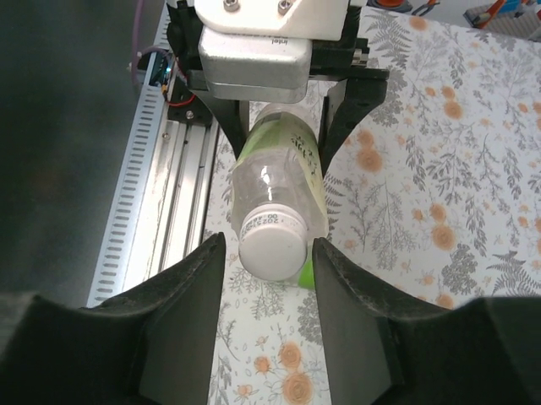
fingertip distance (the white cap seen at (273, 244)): 1.2 cm
